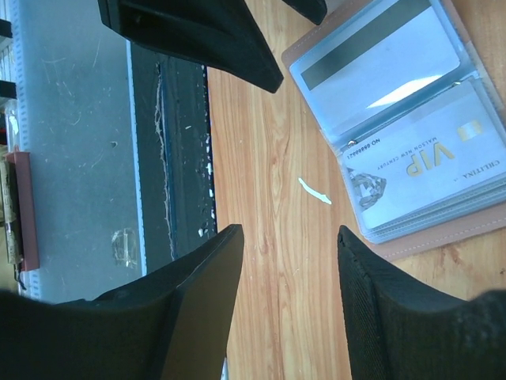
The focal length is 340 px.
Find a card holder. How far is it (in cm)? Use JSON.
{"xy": [379, 63], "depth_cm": 20.1}
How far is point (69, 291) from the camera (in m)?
0.507
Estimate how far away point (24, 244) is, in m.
0.555
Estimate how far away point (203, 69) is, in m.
0.322
